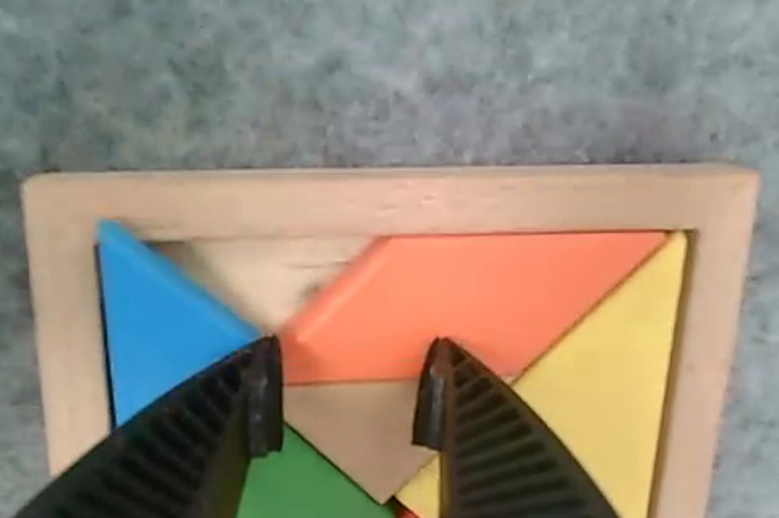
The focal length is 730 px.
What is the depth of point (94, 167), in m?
0.118
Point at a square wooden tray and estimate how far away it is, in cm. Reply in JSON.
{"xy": [379, 201], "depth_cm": 11.7}
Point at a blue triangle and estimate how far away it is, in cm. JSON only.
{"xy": [154, 327], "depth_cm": 11.9}
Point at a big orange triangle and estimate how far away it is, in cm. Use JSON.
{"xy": [476, 303], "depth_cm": 12.4}
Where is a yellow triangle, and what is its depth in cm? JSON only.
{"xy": [606, 376], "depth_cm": 13.1}
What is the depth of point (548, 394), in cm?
13.1
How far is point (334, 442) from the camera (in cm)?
12.9
